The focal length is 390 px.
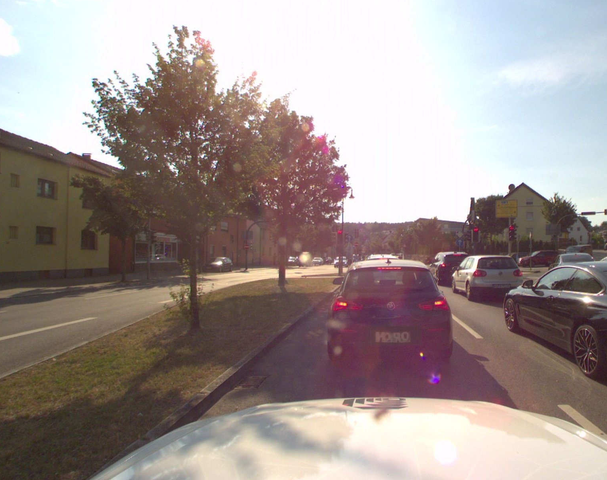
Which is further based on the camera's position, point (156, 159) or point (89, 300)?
point (89, 300)

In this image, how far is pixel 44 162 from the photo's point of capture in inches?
1010

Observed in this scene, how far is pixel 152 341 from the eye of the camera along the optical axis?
6.81 metres

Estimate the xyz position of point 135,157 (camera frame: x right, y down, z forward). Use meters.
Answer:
(-2.51, -1.24, 6.56)

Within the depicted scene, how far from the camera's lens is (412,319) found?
188 inches

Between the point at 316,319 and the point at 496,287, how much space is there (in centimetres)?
592

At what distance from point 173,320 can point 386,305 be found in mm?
5714

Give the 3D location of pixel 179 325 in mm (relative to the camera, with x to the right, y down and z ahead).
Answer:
(-2377, 1697, 8238)

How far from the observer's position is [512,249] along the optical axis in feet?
166

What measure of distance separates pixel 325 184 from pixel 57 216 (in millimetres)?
18076

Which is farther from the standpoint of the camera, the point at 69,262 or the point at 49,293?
the point at 69,262

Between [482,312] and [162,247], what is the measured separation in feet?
112

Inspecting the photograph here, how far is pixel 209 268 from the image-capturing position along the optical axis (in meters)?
38.2

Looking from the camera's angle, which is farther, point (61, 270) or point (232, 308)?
point (61, 270)

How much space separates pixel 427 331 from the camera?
467 cm

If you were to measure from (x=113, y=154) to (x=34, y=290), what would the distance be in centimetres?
1656

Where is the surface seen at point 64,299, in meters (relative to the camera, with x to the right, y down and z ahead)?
(-8.52, 2.20, 15.91)

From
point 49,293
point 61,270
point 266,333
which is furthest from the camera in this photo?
point 61,270

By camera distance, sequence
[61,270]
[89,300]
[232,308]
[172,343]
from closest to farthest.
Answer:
[172,343] → [232,308] → [89,300] → [61,270]

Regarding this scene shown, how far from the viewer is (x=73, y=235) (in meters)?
27.7

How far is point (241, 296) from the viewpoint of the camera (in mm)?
13903

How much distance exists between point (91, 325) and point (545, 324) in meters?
9.70

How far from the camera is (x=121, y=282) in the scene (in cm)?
2519
